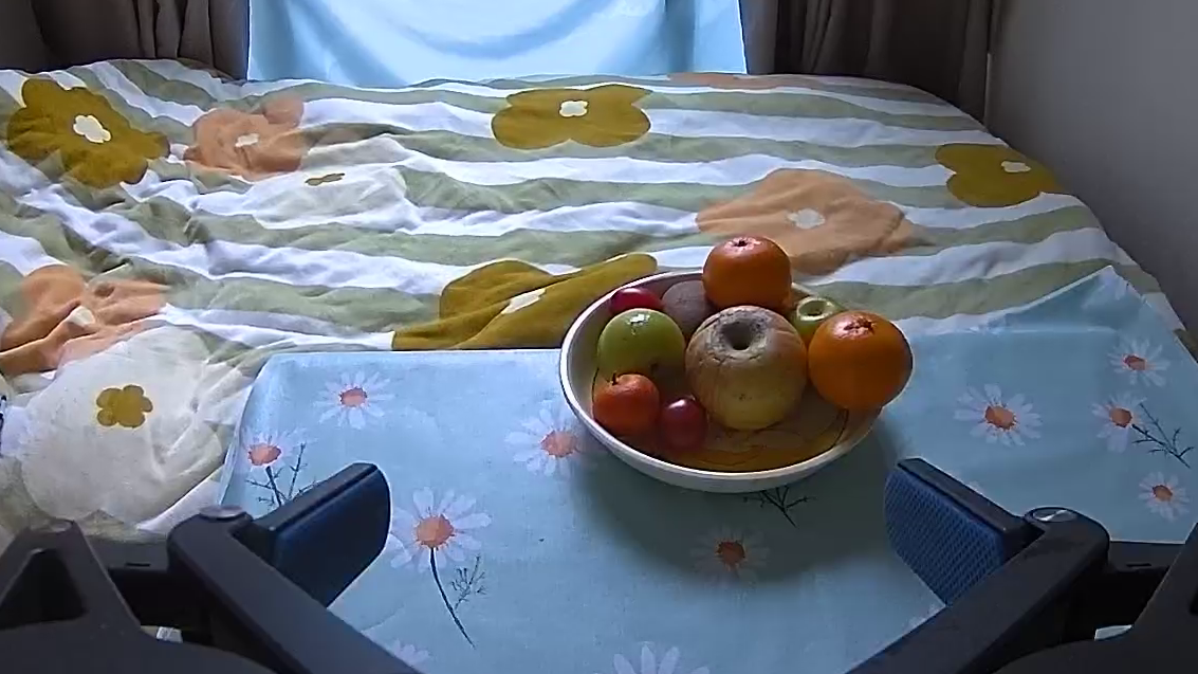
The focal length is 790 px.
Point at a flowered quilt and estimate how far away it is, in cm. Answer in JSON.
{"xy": [436, 192], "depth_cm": 110.7}
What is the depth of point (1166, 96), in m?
1.005
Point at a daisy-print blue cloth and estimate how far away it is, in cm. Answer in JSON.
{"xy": [541, 542], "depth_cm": 40.5}
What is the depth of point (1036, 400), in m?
0.493
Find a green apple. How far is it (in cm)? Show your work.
Pixel: (639, 341)
Edge pixels: (594, 345), (684, 343)
Size in pixels = sqrt((684 - 594)^2 + (345 - 343)^2) = 90 px
Real size ≈ 5.4 cm
Depth = focal length * real size / size in pixels = 790 * 5.4 / 90 = 47.4 cm
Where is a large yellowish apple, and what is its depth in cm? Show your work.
Pixel: (745, 364)
Edge pixels: (746, 307), (746, 432)
Size in pixels = 432 - 307 = 125 px
Real size ≈ 7.2 cm
Depth = focal length * real size / size in pixels = 790 * 7.2 / 125 = 45.5 cm
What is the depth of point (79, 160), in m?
1.026
